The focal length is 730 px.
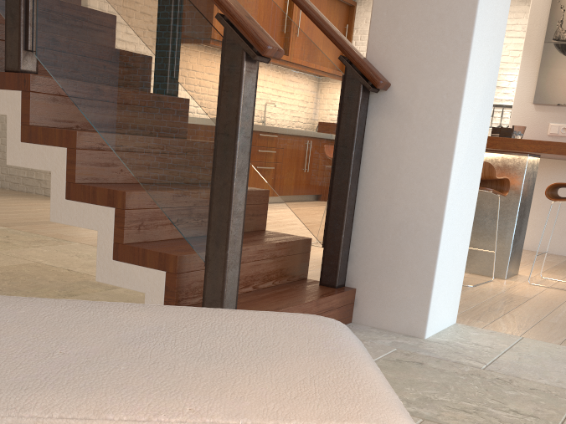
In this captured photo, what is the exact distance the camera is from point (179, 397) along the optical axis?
754 millimetres

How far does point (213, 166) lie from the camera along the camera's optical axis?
2446 mm

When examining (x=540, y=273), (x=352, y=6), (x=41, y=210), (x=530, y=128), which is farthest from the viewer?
(x=352, y=6)

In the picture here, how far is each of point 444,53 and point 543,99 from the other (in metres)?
4.19

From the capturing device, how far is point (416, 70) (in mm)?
3130

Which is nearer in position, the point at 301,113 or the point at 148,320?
the point at 148,320

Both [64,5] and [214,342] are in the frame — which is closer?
[214,342]

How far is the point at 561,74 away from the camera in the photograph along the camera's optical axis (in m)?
6.81

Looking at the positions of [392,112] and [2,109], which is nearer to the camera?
[2,109]

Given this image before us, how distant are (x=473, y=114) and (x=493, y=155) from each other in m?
1.97

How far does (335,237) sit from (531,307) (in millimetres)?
1530

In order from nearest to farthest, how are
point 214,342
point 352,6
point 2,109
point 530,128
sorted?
1. point 214,342
2. point 2,109
3. point 530,128
4. point 352,6

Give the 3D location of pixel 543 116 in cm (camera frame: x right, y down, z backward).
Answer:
(236, -84, -691)

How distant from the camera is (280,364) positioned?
87 cm

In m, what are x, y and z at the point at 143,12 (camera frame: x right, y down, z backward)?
(-0.48, -0.67, -2.61)

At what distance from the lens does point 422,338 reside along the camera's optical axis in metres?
3.13

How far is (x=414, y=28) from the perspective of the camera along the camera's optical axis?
3.13 meters

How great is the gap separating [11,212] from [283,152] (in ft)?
11.1

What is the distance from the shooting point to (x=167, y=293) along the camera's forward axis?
100 inches

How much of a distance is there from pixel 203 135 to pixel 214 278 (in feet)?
1.57

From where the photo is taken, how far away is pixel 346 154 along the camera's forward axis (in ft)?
10.5

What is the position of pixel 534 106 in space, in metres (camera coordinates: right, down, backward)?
(2.28, -0.93, -6.95)

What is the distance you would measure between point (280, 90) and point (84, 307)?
8.23ft
